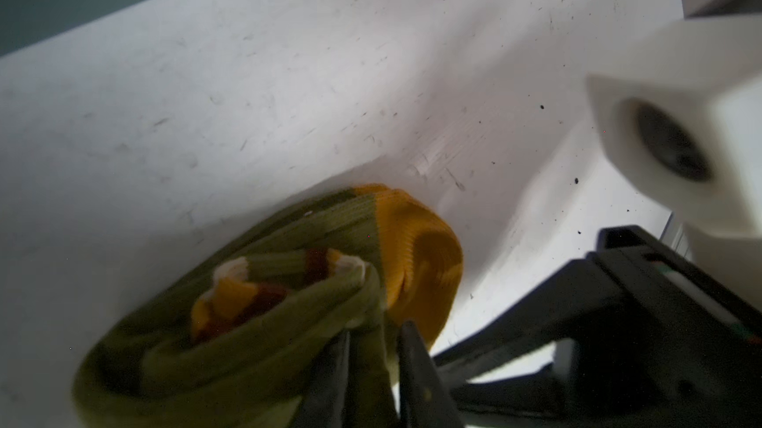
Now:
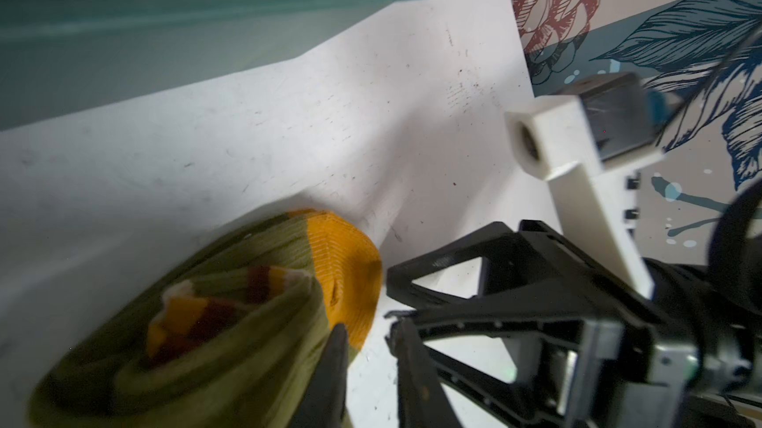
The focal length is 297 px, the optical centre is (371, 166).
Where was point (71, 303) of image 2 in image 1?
[50, 299]
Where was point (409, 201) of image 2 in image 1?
[477, 136]
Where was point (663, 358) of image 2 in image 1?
out of view
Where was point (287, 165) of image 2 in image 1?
[299, 107]
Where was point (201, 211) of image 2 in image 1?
[189, 179]
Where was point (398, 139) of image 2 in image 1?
[459, 52]
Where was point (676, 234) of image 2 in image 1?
out of view
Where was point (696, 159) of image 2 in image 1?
out of view
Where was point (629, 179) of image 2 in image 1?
out of view
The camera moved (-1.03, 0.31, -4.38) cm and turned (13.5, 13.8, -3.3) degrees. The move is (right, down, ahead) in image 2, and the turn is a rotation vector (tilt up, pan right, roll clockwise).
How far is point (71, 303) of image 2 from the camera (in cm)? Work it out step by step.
In image 1: (50, 299)
Lens distortion: small, but non-square pixels can throw off triangulation
Estimated depth ≈ 9.0 cm
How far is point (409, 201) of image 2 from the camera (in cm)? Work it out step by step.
In image 1: (477, 136)
Lens distortion: small
Without the rotation = (477, 136) rotated by (-13.5, -13.8, 3.3) degrees = (401, 210)
Shift in y = 210 - 201 = 9 px, too small to triangulate
Estimated depth ≈ 21.0 cm
